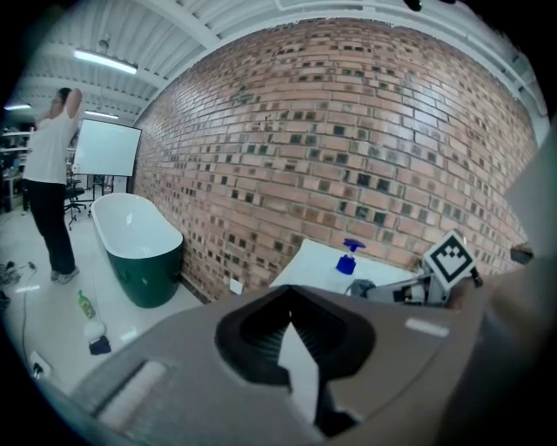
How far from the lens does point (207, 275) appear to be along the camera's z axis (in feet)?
2.690

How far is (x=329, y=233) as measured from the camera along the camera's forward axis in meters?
0.499

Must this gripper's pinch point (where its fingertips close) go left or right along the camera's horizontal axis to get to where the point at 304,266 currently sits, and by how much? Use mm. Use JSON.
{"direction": "right", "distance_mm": 67}

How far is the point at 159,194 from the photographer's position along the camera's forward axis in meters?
1.018

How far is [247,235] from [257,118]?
598mm

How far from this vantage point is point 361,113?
1.271 feet

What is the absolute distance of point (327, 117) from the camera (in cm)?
44.1

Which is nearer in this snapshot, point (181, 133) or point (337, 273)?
point (337, 273)

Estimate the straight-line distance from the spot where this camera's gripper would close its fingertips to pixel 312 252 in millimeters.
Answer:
409

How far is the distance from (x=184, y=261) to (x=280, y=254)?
90.0 centimetres

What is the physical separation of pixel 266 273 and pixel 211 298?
0.591 m

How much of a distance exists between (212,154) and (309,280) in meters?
0.825

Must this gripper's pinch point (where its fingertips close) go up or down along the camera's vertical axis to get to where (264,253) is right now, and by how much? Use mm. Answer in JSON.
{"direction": "down", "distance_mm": 99}

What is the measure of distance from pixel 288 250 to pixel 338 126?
22.09 inches

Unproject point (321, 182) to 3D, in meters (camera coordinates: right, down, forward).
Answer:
(0.157, -0.156, 0.489)

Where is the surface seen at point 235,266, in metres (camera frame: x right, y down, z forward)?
(-0.260, 0.254, 0.702)

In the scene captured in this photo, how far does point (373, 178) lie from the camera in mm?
413

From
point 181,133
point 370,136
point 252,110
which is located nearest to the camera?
point 370,136

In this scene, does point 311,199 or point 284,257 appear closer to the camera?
point 311,199

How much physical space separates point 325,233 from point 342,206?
120mm

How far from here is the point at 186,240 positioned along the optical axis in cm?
87.2

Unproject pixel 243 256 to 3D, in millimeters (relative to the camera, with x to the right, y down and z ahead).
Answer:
(-201, 182, 670)

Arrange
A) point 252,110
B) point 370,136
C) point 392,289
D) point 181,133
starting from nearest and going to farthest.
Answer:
1. point 392,289
2. point 370,136
3. point 252,110
4. point 181,133

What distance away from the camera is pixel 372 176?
41.4 cm

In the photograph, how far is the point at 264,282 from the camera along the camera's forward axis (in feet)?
2.101

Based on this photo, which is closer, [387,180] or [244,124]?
[387,180]

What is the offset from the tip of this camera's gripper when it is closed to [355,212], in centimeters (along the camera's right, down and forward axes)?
(27.0, -9.2, 34.4)
